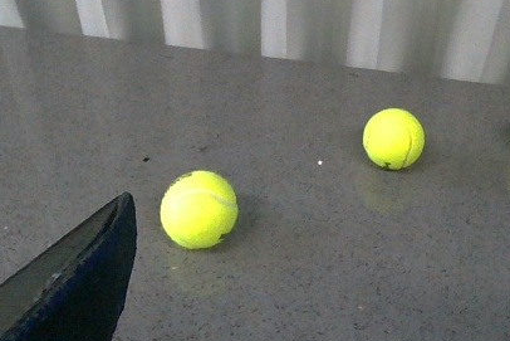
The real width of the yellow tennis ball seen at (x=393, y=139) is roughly 6.4 cm.
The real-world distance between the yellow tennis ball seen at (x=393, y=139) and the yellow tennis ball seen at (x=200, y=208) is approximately 21.8 cm.
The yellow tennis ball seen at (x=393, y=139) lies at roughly 52.6 cm from the camera.
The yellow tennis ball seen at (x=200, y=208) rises 5.9 cm from the floor.
